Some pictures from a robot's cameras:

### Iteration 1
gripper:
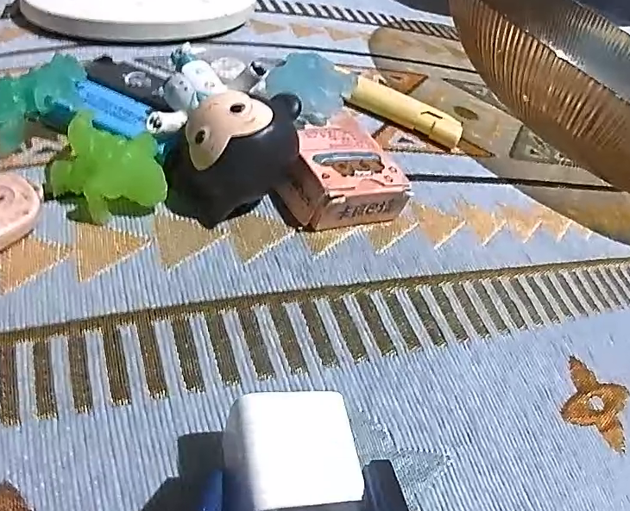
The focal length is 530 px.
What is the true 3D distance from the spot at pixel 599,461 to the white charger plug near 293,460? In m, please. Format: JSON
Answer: {"result_m": 0.126}
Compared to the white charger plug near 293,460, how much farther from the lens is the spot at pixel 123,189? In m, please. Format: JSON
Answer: {"result_m": 0.067}
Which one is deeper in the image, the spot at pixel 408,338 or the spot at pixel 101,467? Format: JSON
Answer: {"result": "spot at pixel 408,338"}
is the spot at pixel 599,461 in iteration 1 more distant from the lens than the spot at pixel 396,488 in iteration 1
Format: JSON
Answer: {"result": true}
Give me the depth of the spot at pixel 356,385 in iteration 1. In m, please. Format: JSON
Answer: {"result_m": 0.156}

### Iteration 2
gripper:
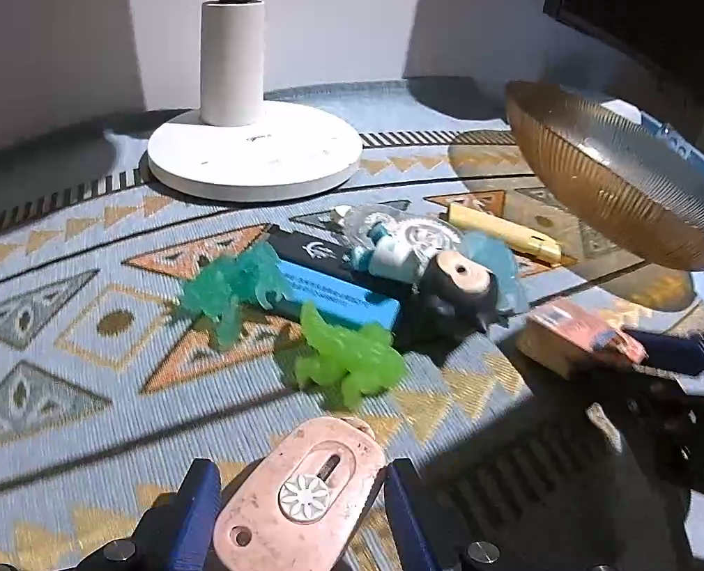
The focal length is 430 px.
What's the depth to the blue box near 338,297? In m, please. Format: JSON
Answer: {"result_m": 0.193}
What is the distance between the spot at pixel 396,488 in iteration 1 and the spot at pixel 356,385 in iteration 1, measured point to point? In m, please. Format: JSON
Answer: {"result_m": 0.056}

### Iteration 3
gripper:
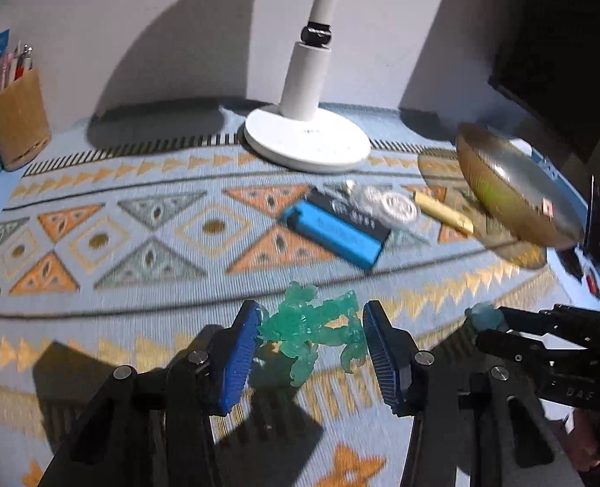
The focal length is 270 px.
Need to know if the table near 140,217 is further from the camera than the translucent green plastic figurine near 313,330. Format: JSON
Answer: {"result": true}

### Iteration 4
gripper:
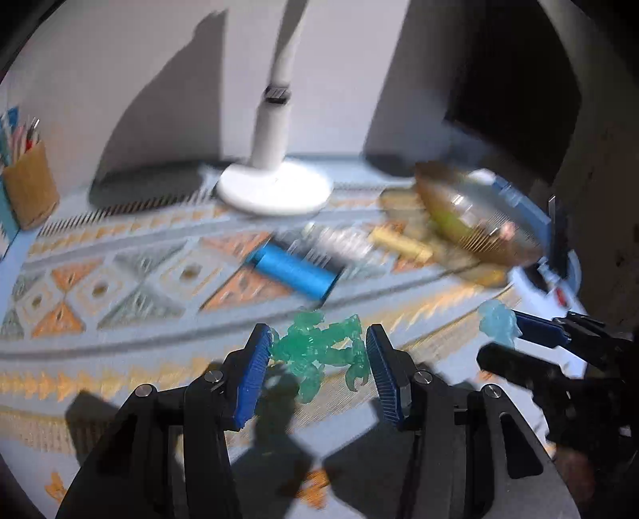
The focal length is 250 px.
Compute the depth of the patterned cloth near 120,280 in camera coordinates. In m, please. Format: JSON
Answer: {"result_m": 0.180}
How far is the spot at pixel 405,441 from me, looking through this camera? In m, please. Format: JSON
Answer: {"result_m": 0.137}
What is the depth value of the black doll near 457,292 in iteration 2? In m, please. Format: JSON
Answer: {"result_m": 0.173}
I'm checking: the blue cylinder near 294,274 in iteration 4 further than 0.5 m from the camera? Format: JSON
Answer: {"result": false}
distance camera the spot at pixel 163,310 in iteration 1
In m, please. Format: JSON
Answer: {"result_m": 0.157}
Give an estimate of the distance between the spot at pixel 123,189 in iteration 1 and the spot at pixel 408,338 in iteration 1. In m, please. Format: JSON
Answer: {"result_m": 0.108}
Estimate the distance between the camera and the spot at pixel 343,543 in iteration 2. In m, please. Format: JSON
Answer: {"result_m": 0.101}
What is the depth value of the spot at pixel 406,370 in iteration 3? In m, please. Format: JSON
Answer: {"result_m": 0.074}
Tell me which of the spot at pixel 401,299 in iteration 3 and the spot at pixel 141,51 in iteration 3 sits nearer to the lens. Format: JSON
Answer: {"result": "spot at pixel 401,299 in iteration 3"}
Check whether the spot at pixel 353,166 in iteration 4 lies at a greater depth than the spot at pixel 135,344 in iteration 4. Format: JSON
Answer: {"result": true}
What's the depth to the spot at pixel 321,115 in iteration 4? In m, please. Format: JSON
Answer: {"result_m": 0.369}
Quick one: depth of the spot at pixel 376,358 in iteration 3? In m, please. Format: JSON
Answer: {"result_m": 0.096}
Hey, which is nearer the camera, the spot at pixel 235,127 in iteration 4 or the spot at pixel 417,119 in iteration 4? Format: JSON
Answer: {"result": "spot at pixel 235,127 in iteration 4"}
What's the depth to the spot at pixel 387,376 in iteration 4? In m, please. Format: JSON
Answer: {"result_m": 0.085}
